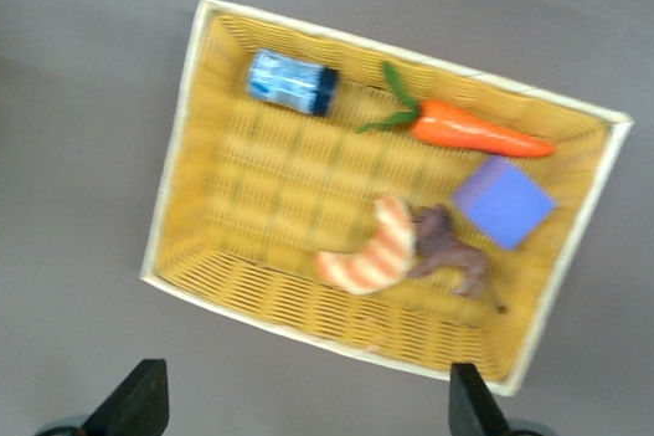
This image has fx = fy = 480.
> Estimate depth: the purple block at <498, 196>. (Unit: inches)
Approximately 17.3 inches.
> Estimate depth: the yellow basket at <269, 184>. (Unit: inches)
Approximately 20.1 inches.
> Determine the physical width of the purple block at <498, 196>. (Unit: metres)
Approximately 0.076 metres.
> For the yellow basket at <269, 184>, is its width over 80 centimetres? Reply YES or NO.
NO.
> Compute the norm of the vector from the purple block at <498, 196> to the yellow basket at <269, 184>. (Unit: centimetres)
Approximately 23.1 centimetres.
